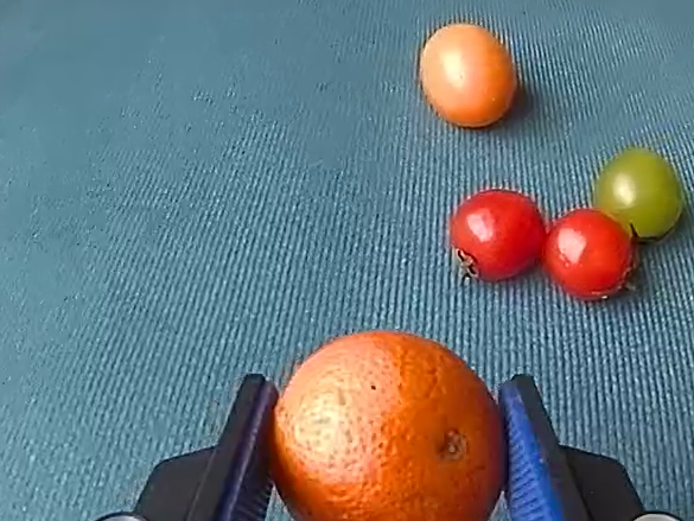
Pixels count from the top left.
Does the green tomato near (637, 189) appear to the left or to the right of the red tomato near (498, 232) in the frame?
Right

Is the red tomato near (498, 232) narrow enough for the robot's fingers, which open to 0.5 inches? Yes or no?
No

